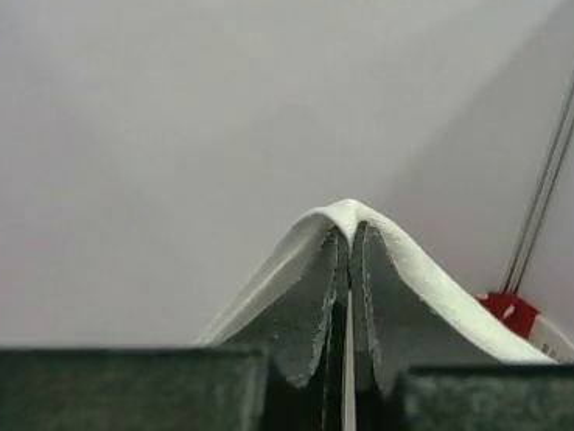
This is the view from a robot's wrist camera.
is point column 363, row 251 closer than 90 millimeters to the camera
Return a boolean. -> false
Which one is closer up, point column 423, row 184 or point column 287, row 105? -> point column 287, row 105
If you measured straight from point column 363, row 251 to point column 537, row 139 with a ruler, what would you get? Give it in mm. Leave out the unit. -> 1106
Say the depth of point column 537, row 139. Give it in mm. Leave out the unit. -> 1111
